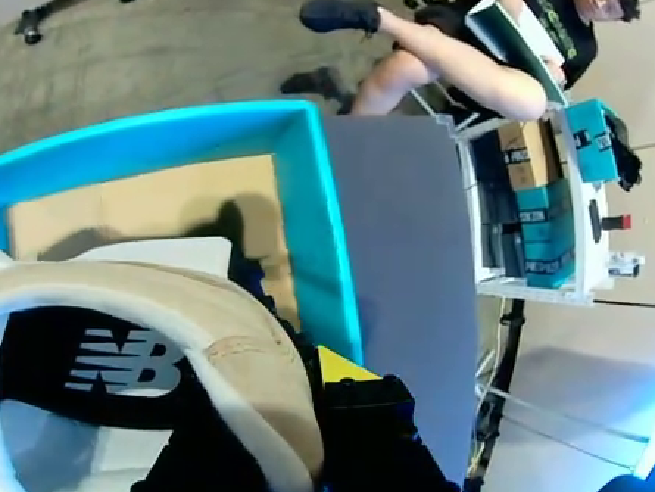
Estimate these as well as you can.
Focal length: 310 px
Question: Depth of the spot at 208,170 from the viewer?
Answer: That's 32.5 centimetres.

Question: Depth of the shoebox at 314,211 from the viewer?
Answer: That's 26.4 centimetres.

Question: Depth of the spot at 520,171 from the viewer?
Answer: That's 108.6 centimetres.

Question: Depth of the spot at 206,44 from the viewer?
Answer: That's 101.4 centimetres.

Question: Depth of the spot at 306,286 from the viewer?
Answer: That's 32.4 centimetres.

